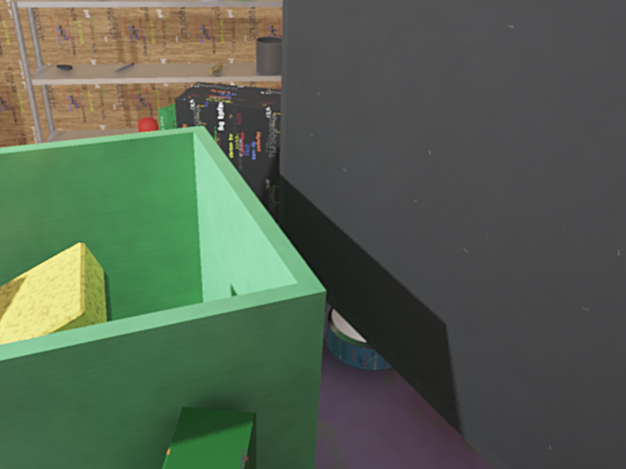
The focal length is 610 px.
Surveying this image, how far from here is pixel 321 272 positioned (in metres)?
0.470

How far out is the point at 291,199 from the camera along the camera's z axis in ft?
1.589

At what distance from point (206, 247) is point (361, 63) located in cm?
24.5

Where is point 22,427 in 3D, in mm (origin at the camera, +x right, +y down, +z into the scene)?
(-140, 93, 288)

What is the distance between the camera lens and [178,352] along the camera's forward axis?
30.4 cm

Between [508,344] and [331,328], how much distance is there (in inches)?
11.52

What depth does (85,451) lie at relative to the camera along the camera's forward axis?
31.1 cm

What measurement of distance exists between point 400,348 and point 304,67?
20.1 cm

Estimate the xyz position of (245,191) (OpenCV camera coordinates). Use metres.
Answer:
(-0.047, -0.029, 0.420)

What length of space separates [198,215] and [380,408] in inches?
9.44

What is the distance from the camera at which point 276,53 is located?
185.2 centimetres

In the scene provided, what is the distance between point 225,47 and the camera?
2.653 metres

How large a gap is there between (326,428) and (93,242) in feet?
0.848

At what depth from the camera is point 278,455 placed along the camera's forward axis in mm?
374

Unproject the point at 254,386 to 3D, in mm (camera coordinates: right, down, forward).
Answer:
(-32, 84, 337)

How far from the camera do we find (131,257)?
54.8cm

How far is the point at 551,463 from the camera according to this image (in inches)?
12.13

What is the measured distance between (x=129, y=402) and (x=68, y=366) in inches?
1.58
